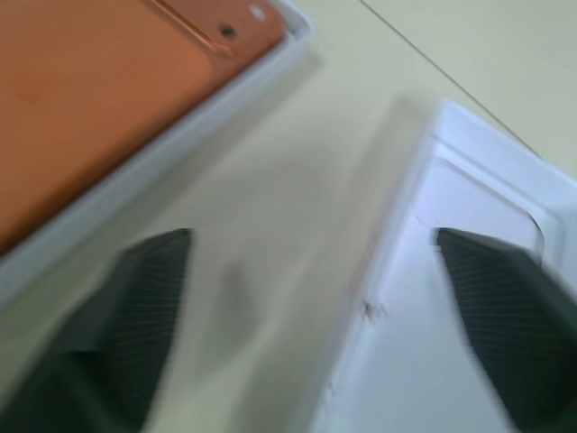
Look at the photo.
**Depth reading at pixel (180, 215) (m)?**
0.133 meters

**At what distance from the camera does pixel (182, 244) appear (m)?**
0.092 meters

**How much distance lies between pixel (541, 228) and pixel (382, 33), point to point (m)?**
0.144 meters

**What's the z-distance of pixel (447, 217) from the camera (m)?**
0.169 meters

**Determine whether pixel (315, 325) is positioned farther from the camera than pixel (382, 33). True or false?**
false

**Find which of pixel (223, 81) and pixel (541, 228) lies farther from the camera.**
pixel (541, 228)

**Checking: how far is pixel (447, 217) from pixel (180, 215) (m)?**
0.122 meters

